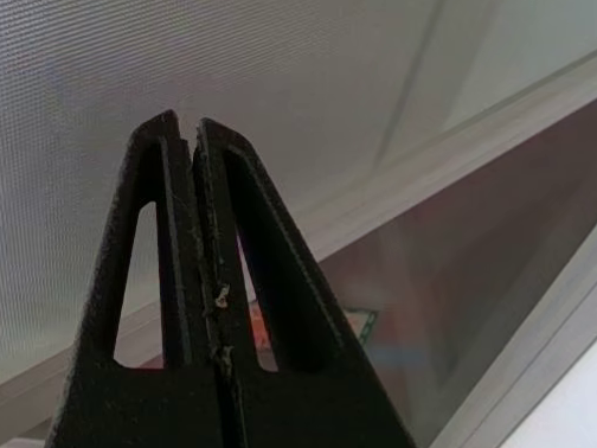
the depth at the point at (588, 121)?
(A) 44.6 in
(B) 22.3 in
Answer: (B)
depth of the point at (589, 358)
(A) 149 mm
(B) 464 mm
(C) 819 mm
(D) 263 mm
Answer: (C)
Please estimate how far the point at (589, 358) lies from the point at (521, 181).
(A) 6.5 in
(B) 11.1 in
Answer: (B)
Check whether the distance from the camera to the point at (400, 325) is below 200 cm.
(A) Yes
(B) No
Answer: (A)
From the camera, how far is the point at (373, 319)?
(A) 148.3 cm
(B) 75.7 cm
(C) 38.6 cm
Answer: (B)
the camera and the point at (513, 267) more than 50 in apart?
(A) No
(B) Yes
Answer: (A)
